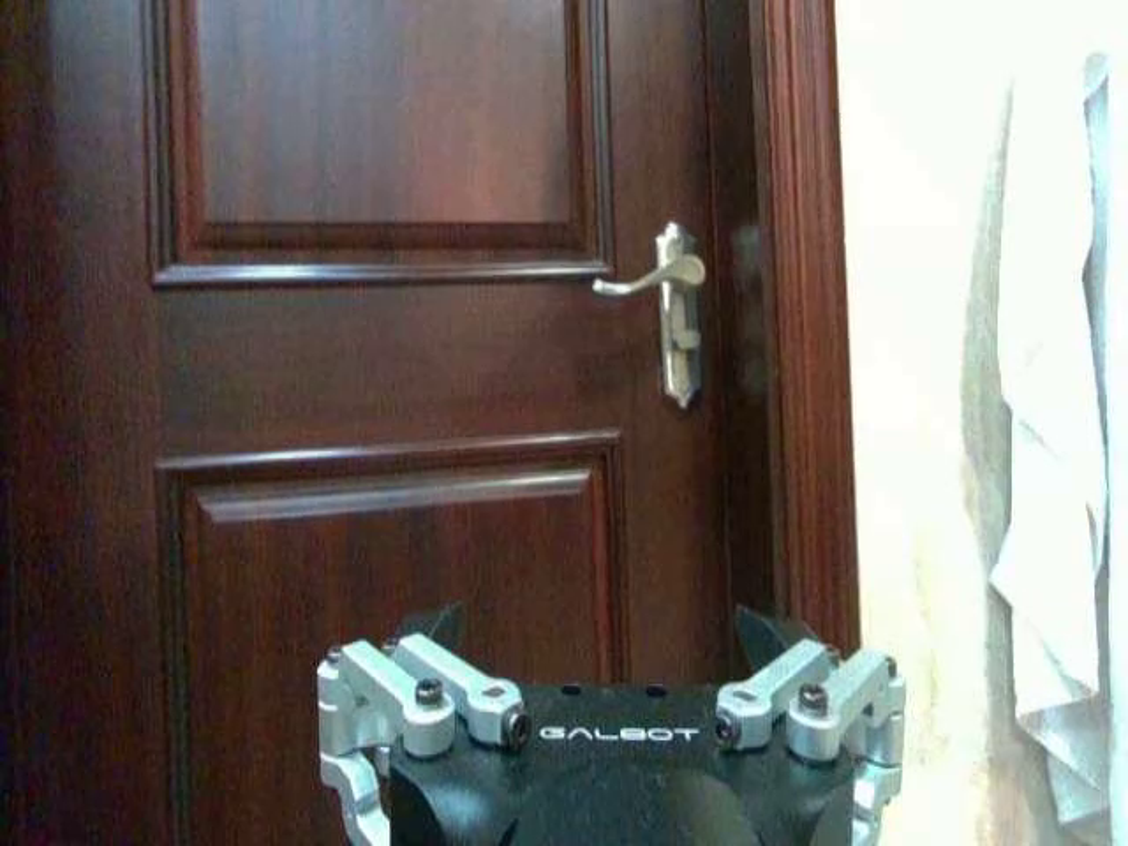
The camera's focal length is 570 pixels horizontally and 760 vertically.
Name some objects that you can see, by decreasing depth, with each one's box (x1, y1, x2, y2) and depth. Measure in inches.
white towel: [991, 51, 1110, 844], 22.5 in
silver door handle: [592, 222, 707, 409], 22.2 in
brown wooden door: [0, 0, 768, 842], 21.4 in

